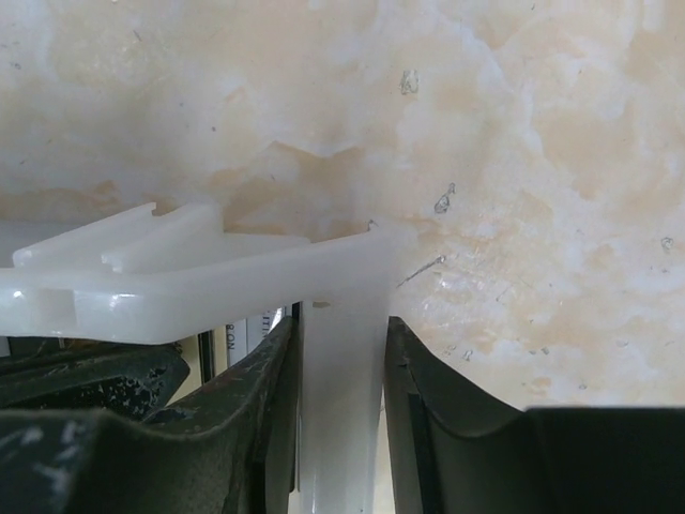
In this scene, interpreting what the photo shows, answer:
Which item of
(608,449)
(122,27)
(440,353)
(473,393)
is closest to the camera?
(608,449)

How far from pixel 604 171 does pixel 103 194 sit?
0.16 m

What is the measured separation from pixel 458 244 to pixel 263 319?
0.07 meters

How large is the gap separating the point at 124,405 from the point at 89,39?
0.348 feet

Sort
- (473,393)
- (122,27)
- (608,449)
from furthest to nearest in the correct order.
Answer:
(122,27), (473,393), (608,449)

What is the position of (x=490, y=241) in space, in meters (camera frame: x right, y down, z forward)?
(0.050, -0.005, 0.154)

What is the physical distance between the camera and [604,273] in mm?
157

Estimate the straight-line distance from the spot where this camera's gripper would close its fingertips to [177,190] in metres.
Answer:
0.07

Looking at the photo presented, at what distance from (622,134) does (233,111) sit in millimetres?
123

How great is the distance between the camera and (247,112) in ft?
0.47

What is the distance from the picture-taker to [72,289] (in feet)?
0.31

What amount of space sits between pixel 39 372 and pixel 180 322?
0.05 meters

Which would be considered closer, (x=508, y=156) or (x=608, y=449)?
(x=608, y=449)

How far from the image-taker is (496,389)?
6.70 inches

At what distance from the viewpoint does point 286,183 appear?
0.491 feet

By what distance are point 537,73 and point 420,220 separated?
0.188 feet

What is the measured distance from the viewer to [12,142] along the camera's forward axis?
0.15 m

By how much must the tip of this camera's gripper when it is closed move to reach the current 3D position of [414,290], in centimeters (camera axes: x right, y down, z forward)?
(2.4, -1.0, 1.1)

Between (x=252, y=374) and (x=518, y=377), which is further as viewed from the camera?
(x=518, y=377)

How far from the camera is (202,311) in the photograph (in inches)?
3.90

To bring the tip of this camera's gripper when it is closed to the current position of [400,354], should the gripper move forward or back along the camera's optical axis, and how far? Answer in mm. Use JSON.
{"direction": "back", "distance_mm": 40}

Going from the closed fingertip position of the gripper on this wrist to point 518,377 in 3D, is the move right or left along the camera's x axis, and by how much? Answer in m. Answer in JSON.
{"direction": "right", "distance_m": 0.064}

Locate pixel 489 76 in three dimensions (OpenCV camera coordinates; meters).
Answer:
(0.045, -0.055, 0.140)

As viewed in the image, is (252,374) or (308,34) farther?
(308,34)

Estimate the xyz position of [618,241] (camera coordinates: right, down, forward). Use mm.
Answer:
(94, -5, 154)

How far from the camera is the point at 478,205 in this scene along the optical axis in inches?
5.94

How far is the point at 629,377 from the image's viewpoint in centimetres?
16.8
